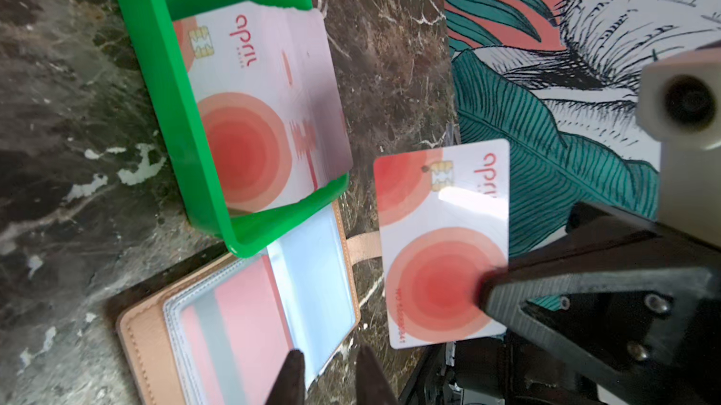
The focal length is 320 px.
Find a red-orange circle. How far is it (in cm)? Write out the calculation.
Pixel: (440, 267)
Opposite edges: (426, 340), (458, 227)
Size in pixels = √((458 - 426)² + (340 - 227)²) = 117 px
True size ≈ 4.9 cm
Distance = focal length · true size / size in pixels = 320 · 4.9 / 117 = 13.4 cm
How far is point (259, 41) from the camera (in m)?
0.138
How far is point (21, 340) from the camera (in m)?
0.106
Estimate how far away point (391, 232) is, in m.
0.128
